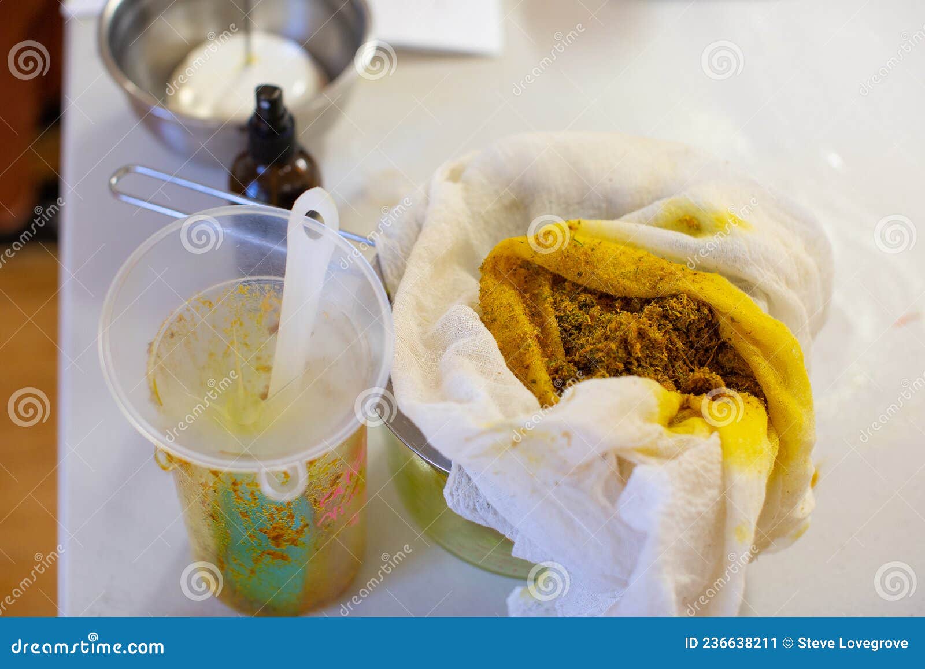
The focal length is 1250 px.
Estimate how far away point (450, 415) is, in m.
0.627
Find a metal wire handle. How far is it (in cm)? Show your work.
Pixel: (191, 187)
Edge pixels: (109, 178), (374, 243)
Apparent size = √((374 − 109)² + (243 − 178)²) = 273 px
Real size ≈ 16.4 cm
Distance from the camera = focal length × real size ÷ apparent size = 1250 × 16.4 ÷ 273 = 75.1 cm
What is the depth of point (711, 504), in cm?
63.0
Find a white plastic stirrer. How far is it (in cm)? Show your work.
Pixel: (302, 286)
Edge pixels: (276, 393), (318, 188)
Apparent size = √((318 − 276)² + (393 − 188)²) = 209 px
Real size ≈ 10.5 cm
Distance from the camera = focal length × real size ÷ apparent size = 1250 × 10.5 ÷ 209 = 62.8 cm
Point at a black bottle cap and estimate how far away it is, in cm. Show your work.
Pixel: (270, 128)
Edge pixels: (268, 84), (272, 163)
Apparent size = √((272 − 268)² + (163 − 84)²) = 79 px
Real size ≈ 5.0 cm
Distance from the camera = focal length × real size ÷ apparent size = 1250 × 5.0 ÷ 79 = 79.1 cm
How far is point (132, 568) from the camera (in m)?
0.760
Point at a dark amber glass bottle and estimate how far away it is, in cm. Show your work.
Pixel: (273, 155)
Edge pixels: (266, 84), (277, 206)
Apparent size = √((277 − 266)² + (206 − 84)²) = 122 px
Real size ≈ 8.0 cm
Distance from the camera = focal length × real size ÷ apparent size = 1250 × 8.0 ÷ 122 = 82.0 cm
